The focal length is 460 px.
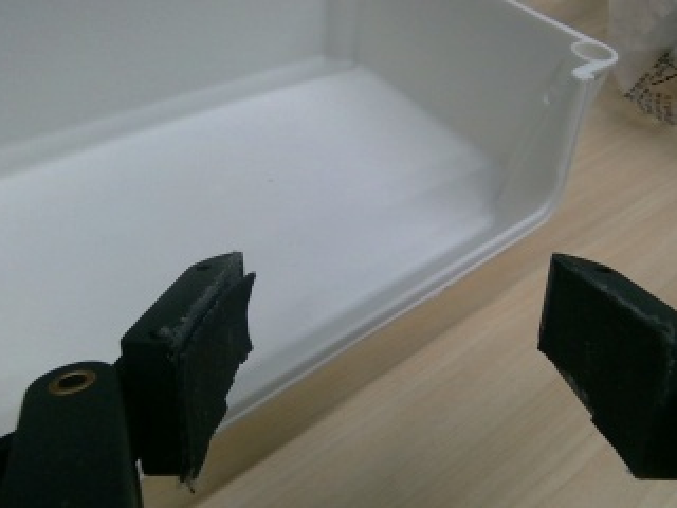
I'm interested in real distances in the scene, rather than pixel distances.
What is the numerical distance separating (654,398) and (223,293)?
0.073 meters

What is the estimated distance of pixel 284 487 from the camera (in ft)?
0.490

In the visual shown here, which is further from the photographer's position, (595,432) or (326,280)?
(326,280)

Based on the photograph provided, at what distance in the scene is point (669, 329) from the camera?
0.068 metres

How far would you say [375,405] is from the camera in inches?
6.62

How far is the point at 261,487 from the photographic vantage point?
14.9 centimetres

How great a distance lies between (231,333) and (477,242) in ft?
0.494

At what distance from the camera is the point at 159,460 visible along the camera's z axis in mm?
72

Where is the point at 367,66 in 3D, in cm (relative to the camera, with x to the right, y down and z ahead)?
(2.0, -12.8, 31.4)

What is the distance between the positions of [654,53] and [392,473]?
0.272 metres

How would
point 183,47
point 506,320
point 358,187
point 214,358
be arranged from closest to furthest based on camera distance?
point 214,358 < point 506,320 < point 358,187 < point 183,47

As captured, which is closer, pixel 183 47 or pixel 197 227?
pixel 197 227

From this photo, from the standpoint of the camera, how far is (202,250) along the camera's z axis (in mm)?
212

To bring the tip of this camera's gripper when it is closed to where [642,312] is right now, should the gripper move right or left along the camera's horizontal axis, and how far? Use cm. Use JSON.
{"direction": "right", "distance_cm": 3.5}

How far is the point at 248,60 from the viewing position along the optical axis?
11.61 inches

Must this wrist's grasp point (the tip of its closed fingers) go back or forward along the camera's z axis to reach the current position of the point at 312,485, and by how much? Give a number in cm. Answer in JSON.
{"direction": "forward", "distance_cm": 3.7}

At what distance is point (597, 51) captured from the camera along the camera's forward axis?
0.187m

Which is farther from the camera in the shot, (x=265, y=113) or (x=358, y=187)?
(x=265, y=113)

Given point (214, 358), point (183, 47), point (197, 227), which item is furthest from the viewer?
point (183, 47)

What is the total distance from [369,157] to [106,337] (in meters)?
0.158

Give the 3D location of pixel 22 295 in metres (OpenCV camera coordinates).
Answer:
(-0.131, 0.017, 0.194)

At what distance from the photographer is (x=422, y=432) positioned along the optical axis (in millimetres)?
162

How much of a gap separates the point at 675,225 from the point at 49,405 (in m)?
0.282

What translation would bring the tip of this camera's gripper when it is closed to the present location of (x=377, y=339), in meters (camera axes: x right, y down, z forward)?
(0.002, 0.027, 0.073)

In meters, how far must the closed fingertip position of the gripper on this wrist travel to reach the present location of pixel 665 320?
0.057

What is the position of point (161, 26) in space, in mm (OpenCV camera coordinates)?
(-96, -124, 253)

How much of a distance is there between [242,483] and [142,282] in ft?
0.314
